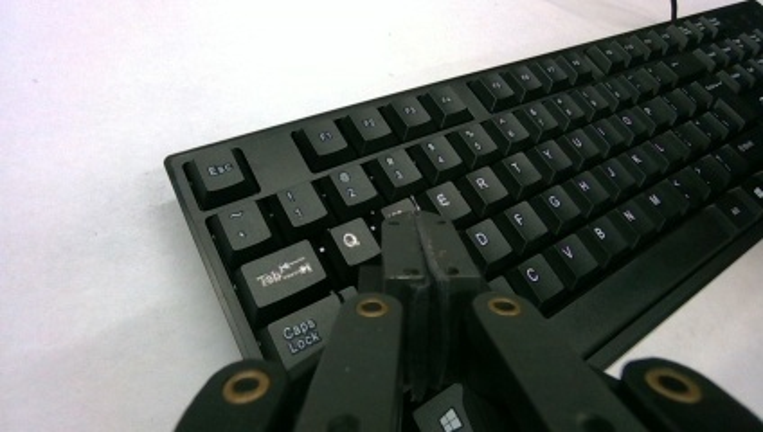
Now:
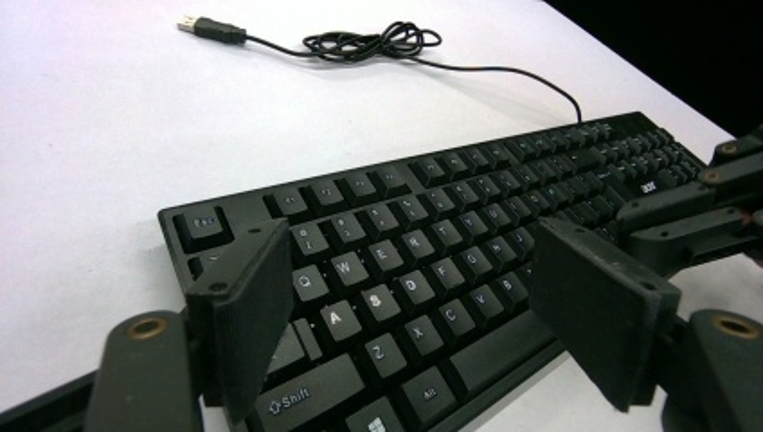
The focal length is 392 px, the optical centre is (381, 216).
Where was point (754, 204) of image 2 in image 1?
out of view
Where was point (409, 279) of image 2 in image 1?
[479, 232]
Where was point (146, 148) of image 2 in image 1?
[149, 79]
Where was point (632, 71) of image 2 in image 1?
out of view
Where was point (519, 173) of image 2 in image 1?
[606, 89]
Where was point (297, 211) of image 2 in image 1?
[335, 150]
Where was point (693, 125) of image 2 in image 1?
out of view
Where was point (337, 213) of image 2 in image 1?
[384, 150]
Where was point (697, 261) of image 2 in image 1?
out of view
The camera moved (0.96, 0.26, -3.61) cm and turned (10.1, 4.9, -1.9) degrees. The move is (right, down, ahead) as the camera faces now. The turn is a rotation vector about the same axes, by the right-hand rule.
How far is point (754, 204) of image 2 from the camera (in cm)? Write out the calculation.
In image 1: out of view, so can't triangulate
Depth ≈ 17.2 cm
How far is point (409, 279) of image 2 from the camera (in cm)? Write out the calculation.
In image 1: (479, 232)
Lens distortion: small
Corrected for the turn = (479, 232) rotated by (-10.1, -4.9, 1.9) degrees = (444, 304)
Parallax in x = 444 - 409 = 35 px
Pixels from centre = 444 - 381 = 63 px
Depth = (focal length * move right - pixels from centre * move ahead) / parallax = (392 * 0.96 - 63 * (-3.61)) / 35 = (376.32 - (-227.43)) / 35 = 603.75 / 35 = 17.2 cm
